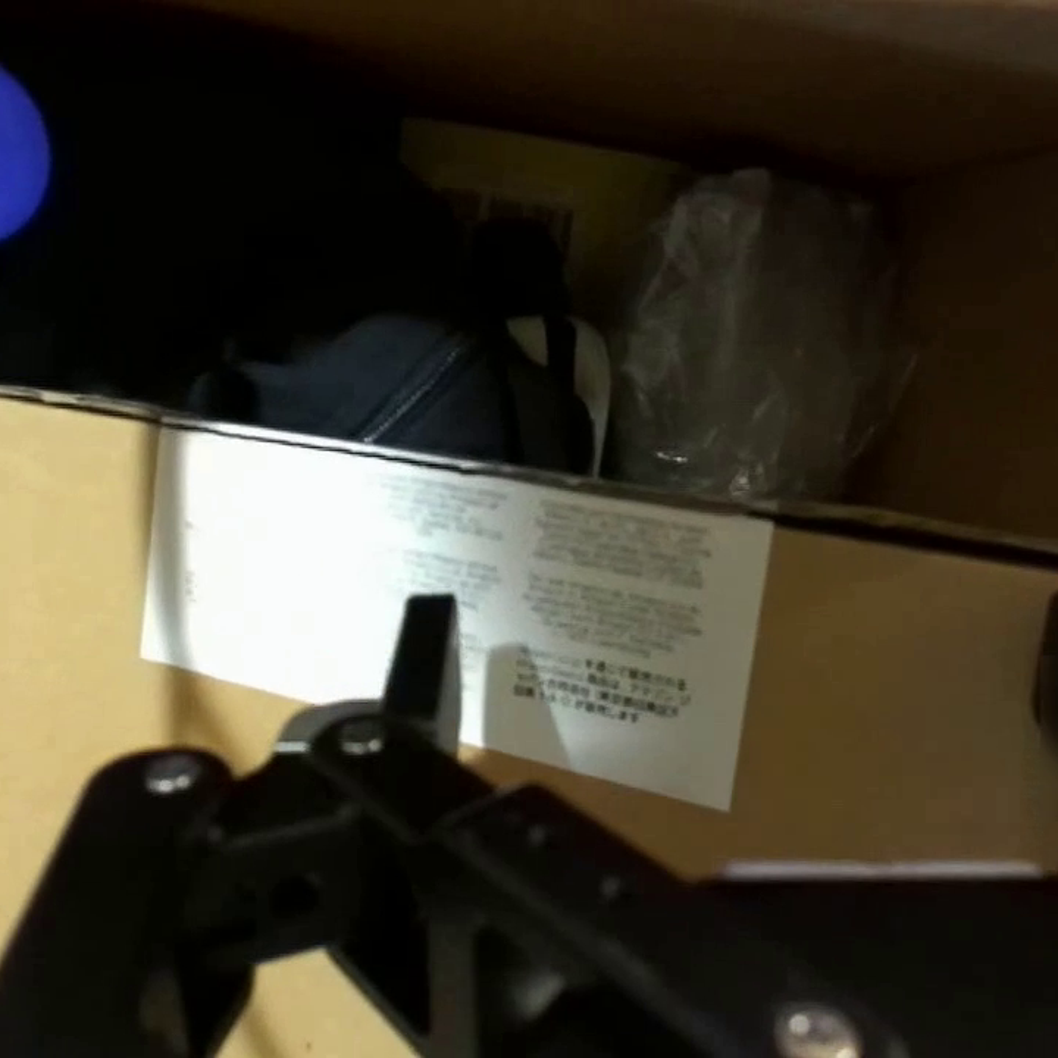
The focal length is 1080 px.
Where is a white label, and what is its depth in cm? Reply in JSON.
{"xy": [604, 585], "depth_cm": 17.8}
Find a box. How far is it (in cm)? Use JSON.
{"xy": [193, 548], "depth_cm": 19.7}
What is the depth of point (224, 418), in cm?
23.2
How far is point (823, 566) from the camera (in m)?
0.168
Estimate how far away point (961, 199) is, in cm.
24.4
